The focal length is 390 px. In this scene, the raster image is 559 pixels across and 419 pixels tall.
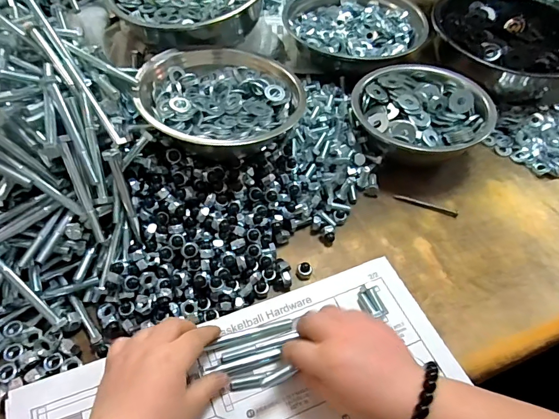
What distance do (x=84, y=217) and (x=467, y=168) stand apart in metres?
0.484

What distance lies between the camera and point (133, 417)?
0.260 m

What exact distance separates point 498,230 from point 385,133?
0.183m

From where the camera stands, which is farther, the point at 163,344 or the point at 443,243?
the point at 443,243

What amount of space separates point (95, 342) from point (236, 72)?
33.7 centimetres

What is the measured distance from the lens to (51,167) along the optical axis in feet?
1.260

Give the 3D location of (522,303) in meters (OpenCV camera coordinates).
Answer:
(0.264, 0.103, 0.431)

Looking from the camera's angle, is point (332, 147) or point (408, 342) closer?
point (408, 342)

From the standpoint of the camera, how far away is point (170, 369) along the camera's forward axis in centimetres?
28.6

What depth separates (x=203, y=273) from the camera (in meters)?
0.400

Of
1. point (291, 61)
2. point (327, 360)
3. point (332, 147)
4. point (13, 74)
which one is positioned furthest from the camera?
point (291, 61)

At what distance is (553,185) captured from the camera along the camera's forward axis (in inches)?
21.10

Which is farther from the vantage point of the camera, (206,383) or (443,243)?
(443,243)

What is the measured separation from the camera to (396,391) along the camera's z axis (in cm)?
27.3

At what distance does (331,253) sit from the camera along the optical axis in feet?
1.492

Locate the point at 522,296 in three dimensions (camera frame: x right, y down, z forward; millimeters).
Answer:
(266, 97, 436)

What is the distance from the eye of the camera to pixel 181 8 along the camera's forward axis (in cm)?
53.6

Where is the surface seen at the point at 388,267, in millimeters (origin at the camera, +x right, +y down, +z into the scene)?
(116, 63, 423)

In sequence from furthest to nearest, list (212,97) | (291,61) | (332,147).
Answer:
(291,61) → (332,147) → (212,97)

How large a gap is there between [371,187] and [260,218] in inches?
6.31

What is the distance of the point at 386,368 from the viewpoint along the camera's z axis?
0.913ft

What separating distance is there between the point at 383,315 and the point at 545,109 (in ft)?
1.532

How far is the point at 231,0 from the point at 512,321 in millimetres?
546
